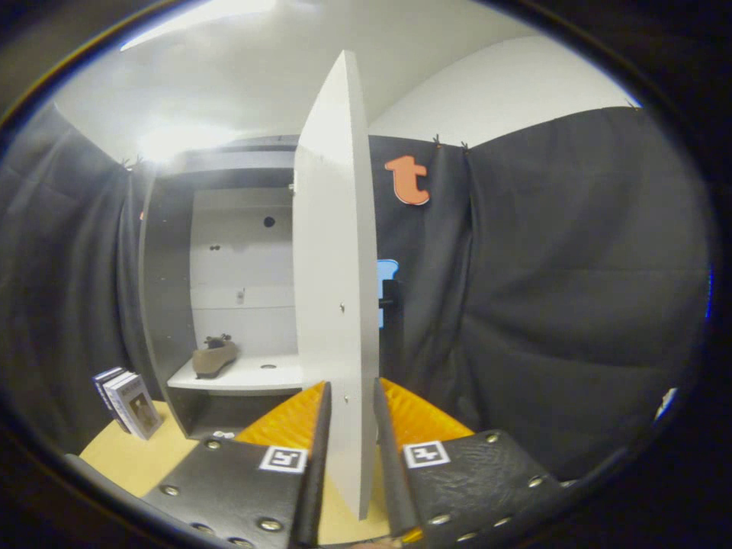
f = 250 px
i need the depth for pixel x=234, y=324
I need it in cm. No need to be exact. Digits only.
69
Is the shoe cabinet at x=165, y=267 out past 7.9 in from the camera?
Yes
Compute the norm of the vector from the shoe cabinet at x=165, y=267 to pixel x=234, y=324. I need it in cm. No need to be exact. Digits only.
31
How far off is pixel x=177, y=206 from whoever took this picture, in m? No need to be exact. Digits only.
0.53
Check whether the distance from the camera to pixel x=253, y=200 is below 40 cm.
No
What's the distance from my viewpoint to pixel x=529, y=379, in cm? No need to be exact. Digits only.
73
